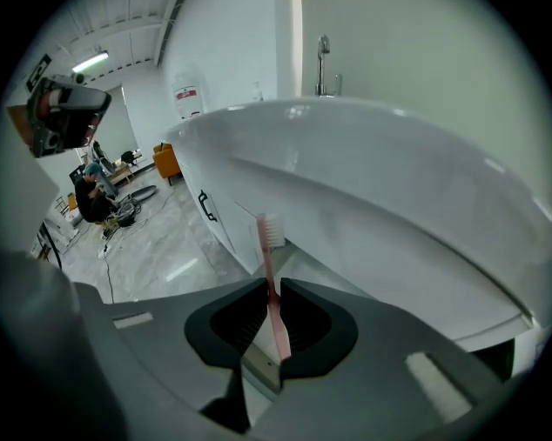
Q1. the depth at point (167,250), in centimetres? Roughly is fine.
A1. 90

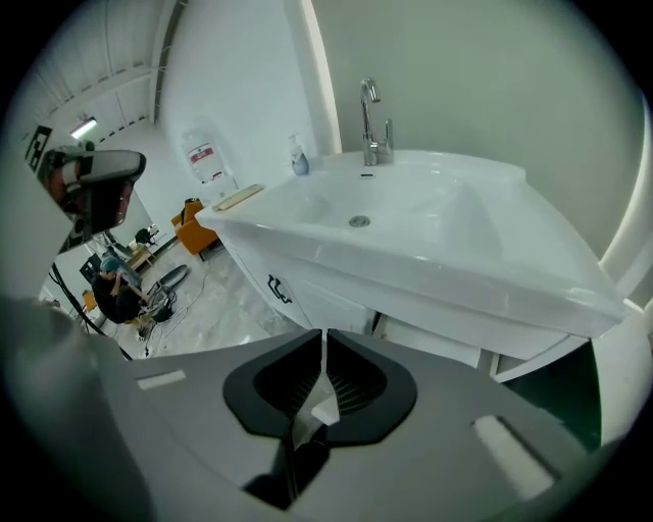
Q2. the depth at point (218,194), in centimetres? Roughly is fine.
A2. 107

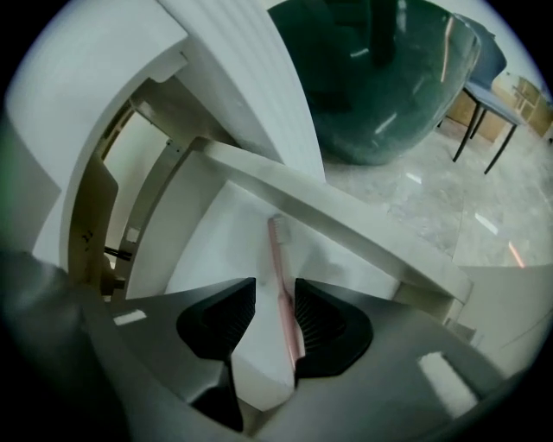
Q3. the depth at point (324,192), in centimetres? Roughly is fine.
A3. 6

